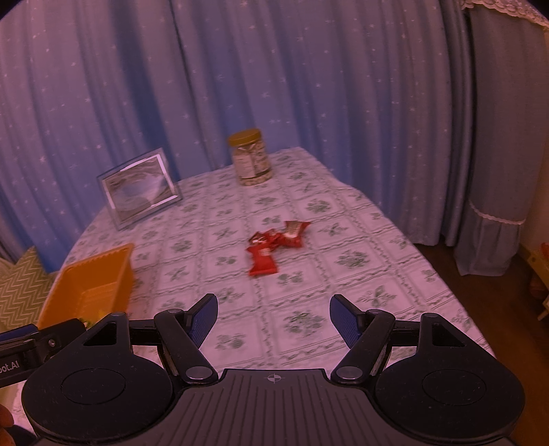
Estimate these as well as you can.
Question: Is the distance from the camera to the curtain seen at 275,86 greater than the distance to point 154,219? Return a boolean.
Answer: true

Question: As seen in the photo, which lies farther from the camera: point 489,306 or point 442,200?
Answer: point 442,200

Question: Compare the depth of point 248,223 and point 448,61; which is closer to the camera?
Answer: point 248,223

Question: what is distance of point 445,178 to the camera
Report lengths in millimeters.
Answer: 1095 mm

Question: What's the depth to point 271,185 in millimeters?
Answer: 670 mm

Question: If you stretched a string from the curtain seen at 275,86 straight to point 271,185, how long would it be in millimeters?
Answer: 406 mm

